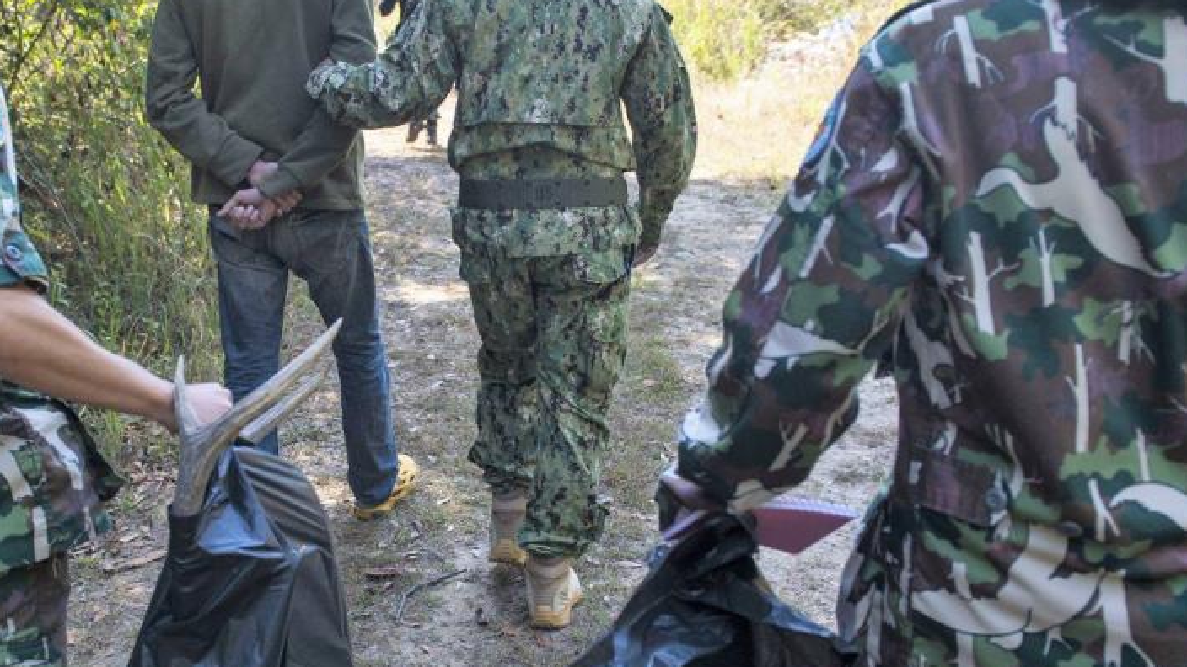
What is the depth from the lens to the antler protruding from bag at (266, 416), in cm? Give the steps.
Edges: (341, 326), (170, 503)
Actual size across the line of sight ≈ 37.1 cm
Apparent size = √((341 − 170)² + (503 − 326)²) = 246 px
Focal length ≈ 1310 px
Distance from the camera = focal length × actual size / apparent size = 1310 × 37.1 / 246 = 197.6 cm
